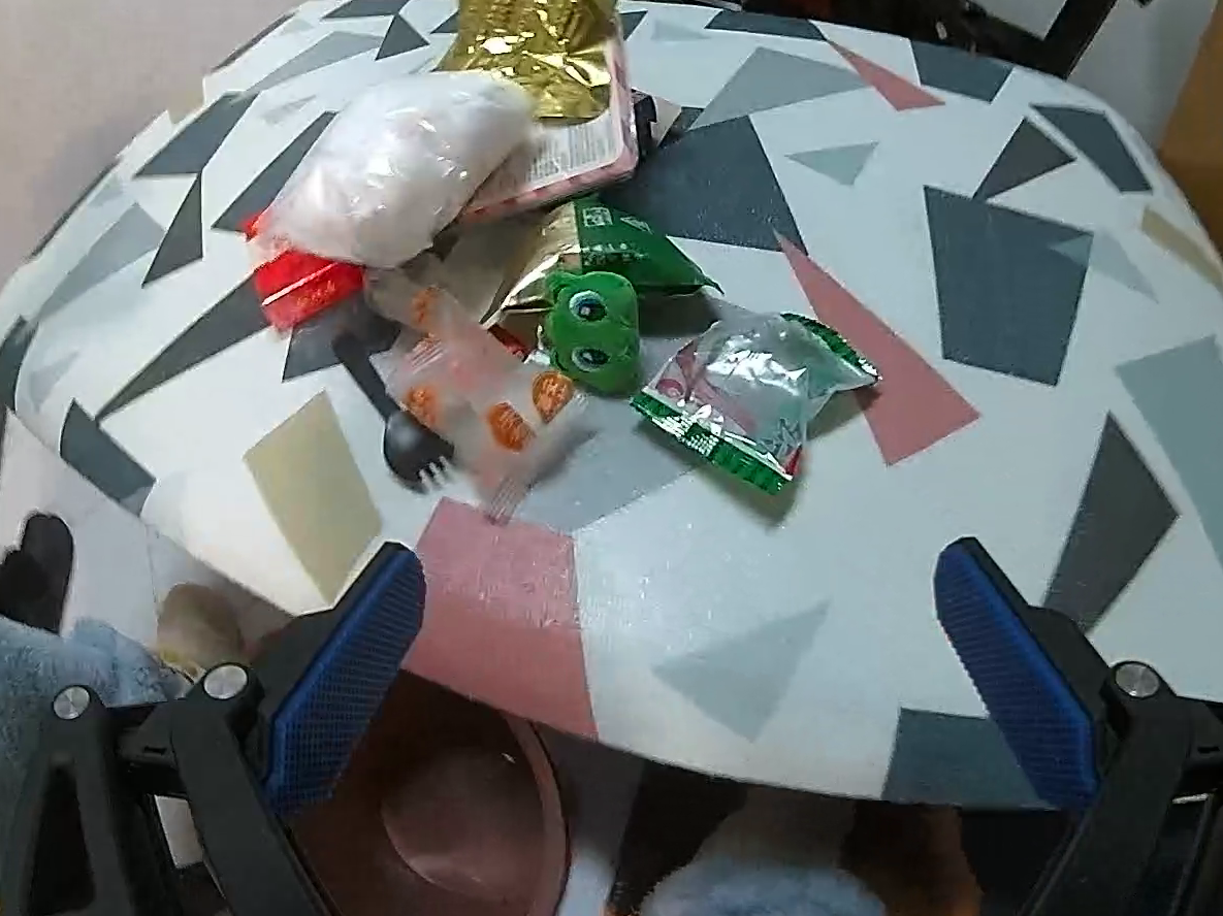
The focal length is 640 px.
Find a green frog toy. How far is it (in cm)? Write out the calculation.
Location: (584, 326)
Edges: (591, 271), (591, 394)
Apparent span = 394 - 271 = 123 px
True span: about 5.0 cm
Depth = focal length * true span / apparent span = 640 * 5.0 / 123 = 26.0 cm
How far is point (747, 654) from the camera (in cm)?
19.5
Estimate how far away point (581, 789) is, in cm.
48.6
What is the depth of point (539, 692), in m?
0.191
